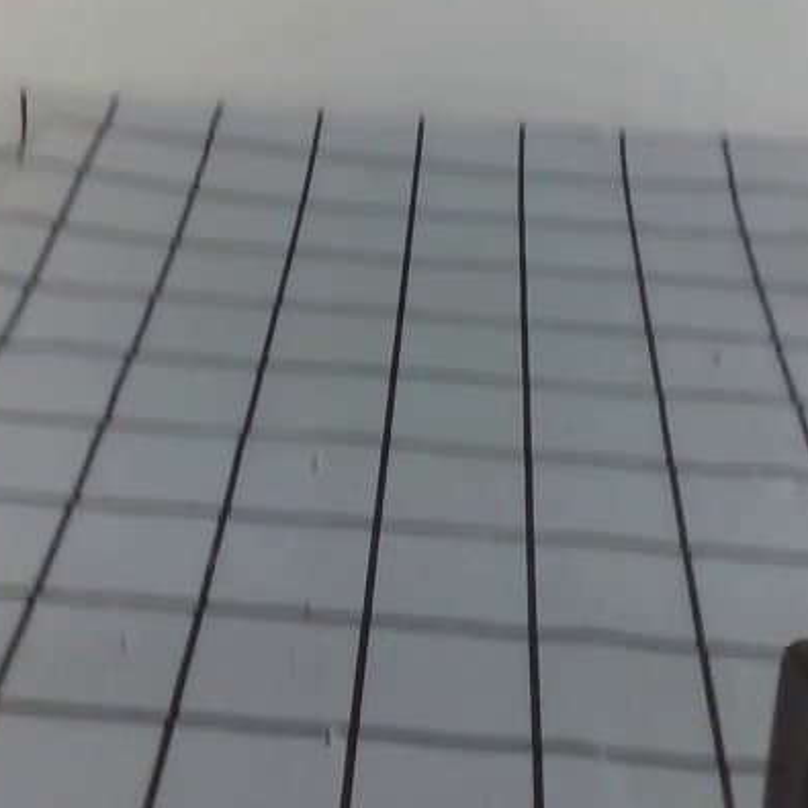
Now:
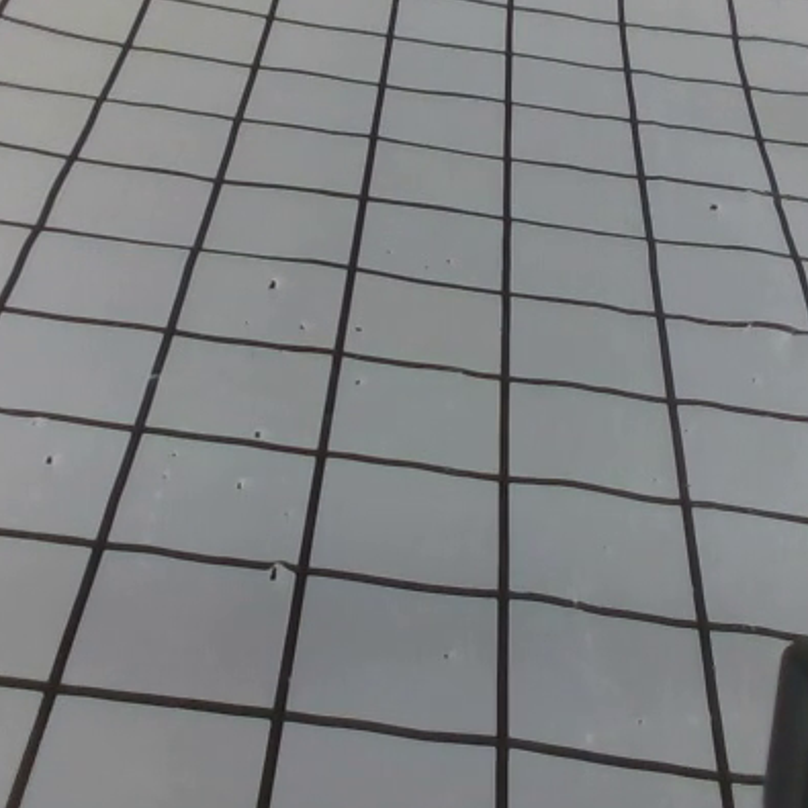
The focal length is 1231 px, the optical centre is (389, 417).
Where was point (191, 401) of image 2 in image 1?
[245, 580]
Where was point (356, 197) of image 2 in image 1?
[387, 372]
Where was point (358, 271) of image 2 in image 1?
[392, 442]
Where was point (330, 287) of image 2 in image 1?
[367, 461]
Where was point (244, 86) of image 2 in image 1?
[281, 274]
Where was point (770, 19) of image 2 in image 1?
[765, 164]
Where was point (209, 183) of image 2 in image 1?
[254, 368]
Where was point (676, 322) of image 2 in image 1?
[687, 475]
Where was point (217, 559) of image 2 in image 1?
[275, 731]
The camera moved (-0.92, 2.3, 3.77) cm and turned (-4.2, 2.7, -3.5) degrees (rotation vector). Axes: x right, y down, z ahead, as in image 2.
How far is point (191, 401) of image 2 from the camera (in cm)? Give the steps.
In image 1: (245, 580)
Lens distortion: small
With the camera's turn undone = (245, 580) rotated by (4.2, -2.7, 3.5) degrees = (180, 479)
Parallax in y = 479 - 401 = 78 px
Pixels from centre = 479 - 417 = 62 px
Depth = (focal length * move down - pixels from centre * move ahead) / parallax = (1231 * 2.3 - 62 * 3.77) / 78 = (2831.3 - 233.74) / 78 = 2597.56 / 78 = 33.3 cm
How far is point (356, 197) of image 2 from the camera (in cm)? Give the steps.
In image 1: (387, 372)
Lens distortion: small
With the camera's turn undone = (387, 372) rotated by (4.2, -2.7, 3.5) degrees = (334, 279)
Parallax in y = 279 - 197 = 82 px
Pixels from centre = 279 - 417 = -138 px
Depth = (focal length * move down - pixels from centre * move ahead) / parallax = (1231 * 2.3 - (-138) * 3.77) / 82 = (2831.3 - (-520.26)) / 82 = 3351.56 / 82 = 40.9 cm
